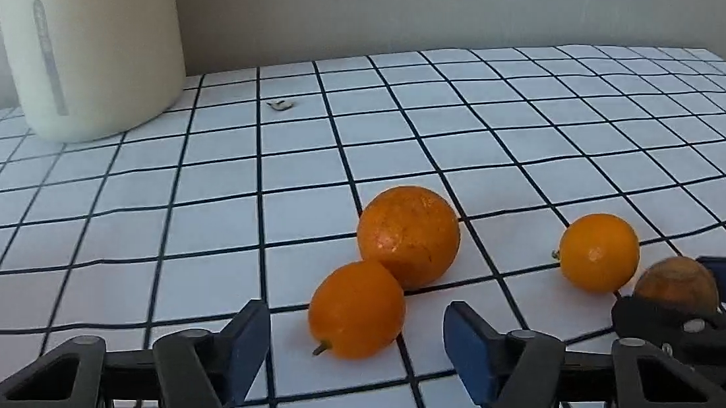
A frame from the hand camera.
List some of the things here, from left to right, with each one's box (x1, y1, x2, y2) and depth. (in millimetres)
1. orange citrus fruit: [308, 261, 405, 359]; 155 mm
2. orange citrus fruit: [357, 186, 460, 289]; 177 mm
3. orange citrus fruit: [557, 214, 640, 293]; 172 mm
4. brown round fruit: [634, 256, 719, 315]; 142 mm

